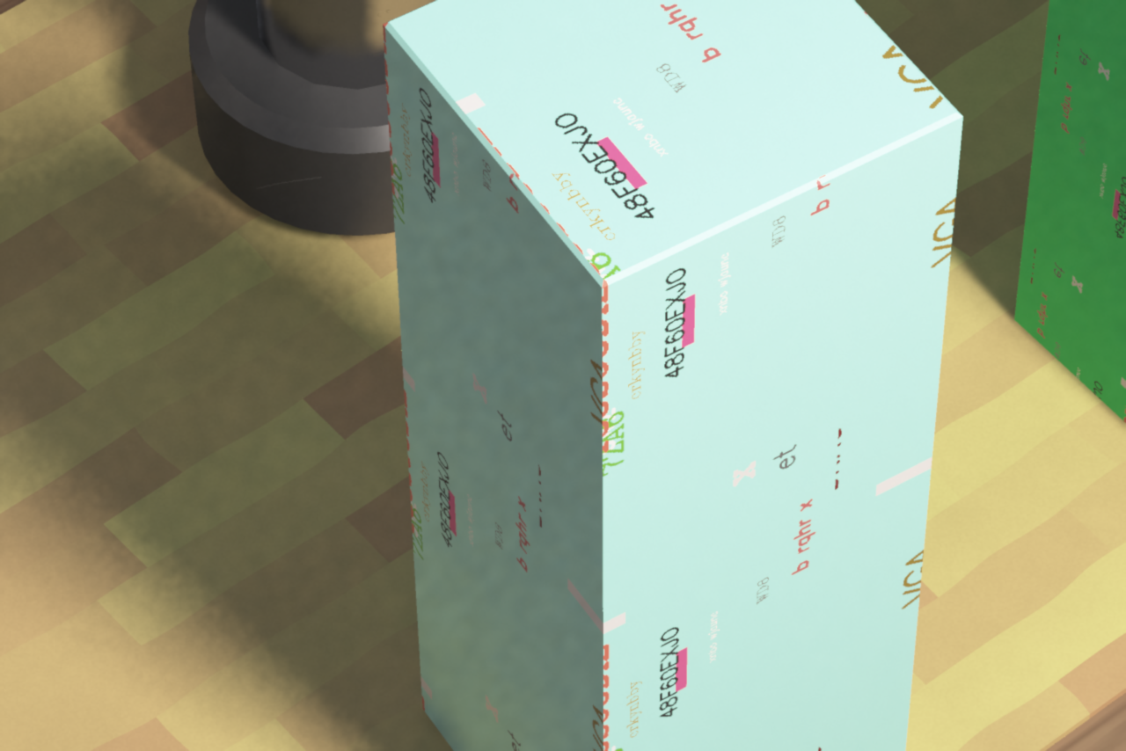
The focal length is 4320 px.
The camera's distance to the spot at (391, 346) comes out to 95.4cm.
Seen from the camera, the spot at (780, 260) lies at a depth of 72.0cm.
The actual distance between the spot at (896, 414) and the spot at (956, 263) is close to 19.9cm.
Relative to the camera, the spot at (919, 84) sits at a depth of 72.4cm.
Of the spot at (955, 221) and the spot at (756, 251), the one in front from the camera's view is the spot at (756, 251).
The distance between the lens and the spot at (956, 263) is 96.8cm.
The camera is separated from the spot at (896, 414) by 77.4cm.
